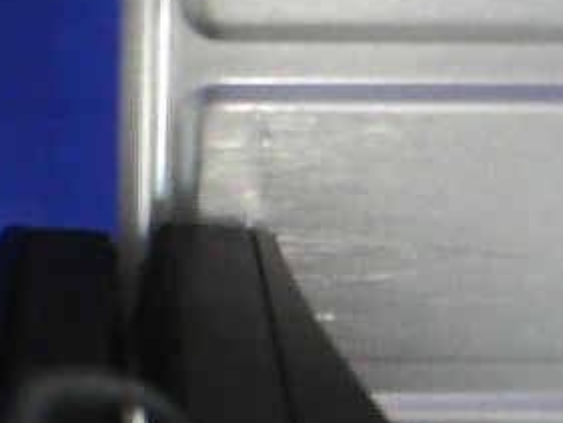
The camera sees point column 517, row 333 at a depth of 15cm.
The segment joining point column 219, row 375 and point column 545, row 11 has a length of 7cm.
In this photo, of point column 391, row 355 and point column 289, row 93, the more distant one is point column 391, row 355.
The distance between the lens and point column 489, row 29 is 12cm.
